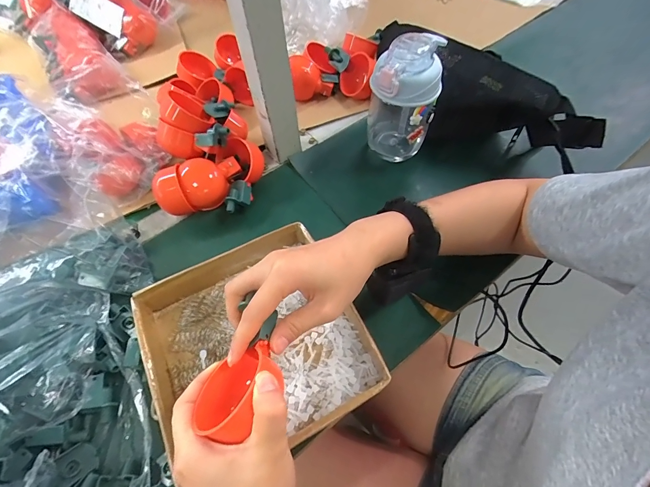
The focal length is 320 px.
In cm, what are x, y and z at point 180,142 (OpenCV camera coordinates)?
(-18.3, -12.8, 40.5)

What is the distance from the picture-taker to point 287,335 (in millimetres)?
247

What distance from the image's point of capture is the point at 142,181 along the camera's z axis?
42.2 cm

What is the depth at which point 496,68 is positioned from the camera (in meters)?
0.421

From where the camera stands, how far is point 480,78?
16.83 inches

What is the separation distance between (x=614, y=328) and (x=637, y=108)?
0.467 metres

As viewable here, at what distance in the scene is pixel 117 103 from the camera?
0.559 m

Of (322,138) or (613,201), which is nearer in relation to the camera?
(613,201)

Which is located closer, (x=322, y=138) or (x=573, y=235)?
(x=573, y=235)

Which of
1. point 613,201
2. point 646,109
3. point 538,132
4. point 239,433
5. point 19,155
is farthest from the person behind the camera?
point 646,109

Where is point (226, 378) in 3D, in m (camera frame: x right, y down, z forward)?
(-0.075, 0.104, 0.246)

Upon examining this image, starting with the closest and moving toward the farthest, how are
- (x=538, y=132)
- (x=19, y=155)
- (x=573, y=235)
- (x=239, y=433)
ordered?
(x=239, y=433)
(x=573, y=235)
(x=19, y=155)
(x=538, y=132)

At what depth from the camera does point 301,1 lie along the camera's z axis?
0.551m

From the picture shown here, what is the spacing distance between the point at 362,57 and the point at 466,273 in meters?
0.357

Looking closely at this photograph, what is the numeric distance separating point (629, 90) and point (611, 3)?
9.44 inches

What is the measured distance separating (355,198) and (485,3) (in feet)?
2.015

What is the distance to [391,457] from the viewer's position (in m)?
0.457

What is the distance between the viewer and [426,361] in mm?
496

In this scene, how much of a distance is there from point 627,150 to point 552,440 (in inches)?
18.81

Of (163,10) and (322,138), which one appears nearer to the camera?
(322,138)

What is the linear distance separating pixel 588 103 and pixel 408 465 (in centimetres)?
61.5

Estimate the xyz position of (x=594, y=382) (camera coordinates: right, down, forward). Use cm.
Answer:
(18.9, 9.8, 22.5)

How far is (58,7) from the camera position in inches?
23.55
